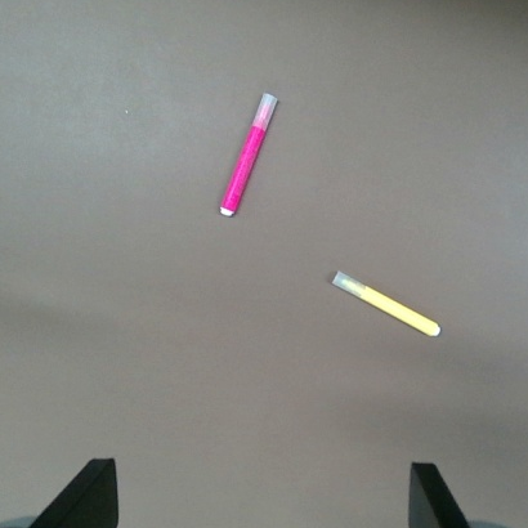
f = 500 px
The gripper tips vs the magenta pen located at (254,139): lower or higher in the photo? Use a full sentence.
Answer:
In the photo, the gripper tips appear lower than the magenta pen located at (254,139).
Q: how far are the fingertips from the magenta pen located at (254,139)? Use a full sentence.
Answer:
From the fingertips, the distance to the magenta pen located at (254,139) comes to 43.3 cm.
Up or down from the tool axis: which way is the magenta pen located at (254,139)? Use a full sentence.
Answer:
To aim directly at the magenta pen located at (254,139), the end effector must shift, in its own frame, up.
